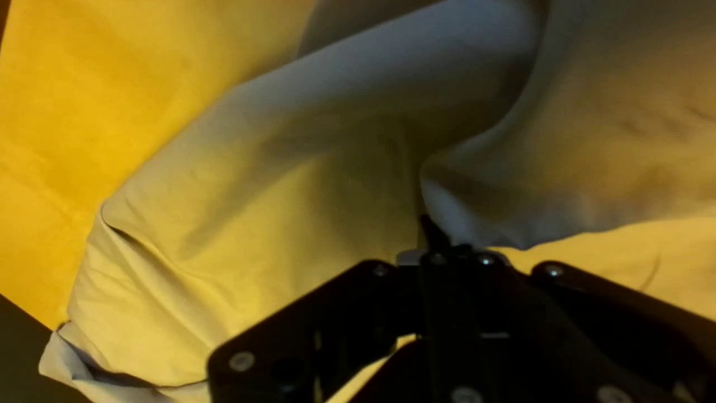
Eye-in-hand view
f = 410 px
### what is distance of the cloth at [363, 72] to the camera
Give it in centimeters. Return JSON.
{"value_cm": 16.7}

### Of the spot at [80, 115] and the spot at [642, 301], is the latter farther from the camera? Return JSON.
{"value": false}

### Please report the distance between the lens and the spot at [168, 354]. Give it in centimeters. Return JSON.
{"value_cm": 29.1}

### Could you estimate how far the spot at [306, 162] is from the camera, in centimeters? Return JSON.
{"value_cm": 20.0}

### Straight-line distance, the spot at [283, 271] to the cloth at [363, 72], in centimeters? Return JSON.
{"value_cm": 12.1}

